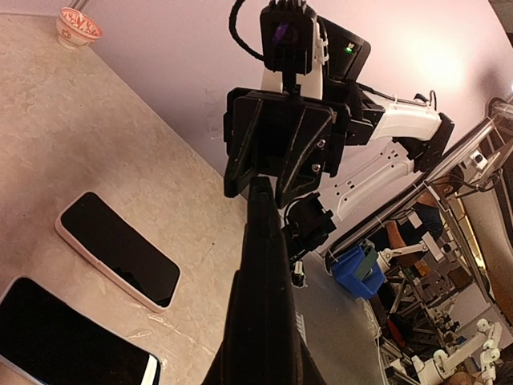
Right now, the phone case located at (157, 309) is 21.3 cm from the gripper tips.
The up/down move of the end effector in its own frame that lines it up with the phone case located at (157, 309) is 13.8 cm down.
